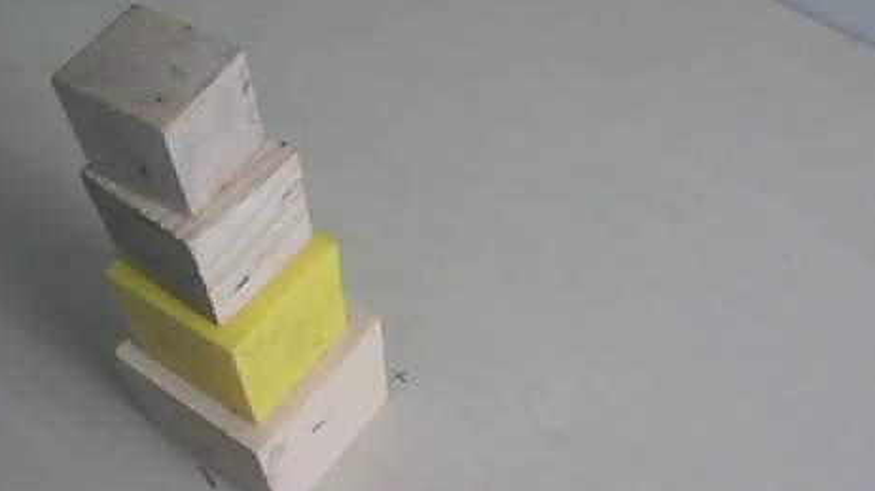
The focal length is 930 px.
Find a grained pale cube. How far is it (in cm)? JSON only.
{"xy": [156, 95], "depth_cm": 27.0}
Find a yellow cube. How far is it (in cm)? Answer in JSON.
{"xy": [249, 361], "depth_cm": 34.7}
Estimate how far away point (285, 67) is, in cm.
59.8
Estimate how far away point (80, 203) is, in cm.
53.6
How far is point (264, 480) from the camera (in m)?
0.409
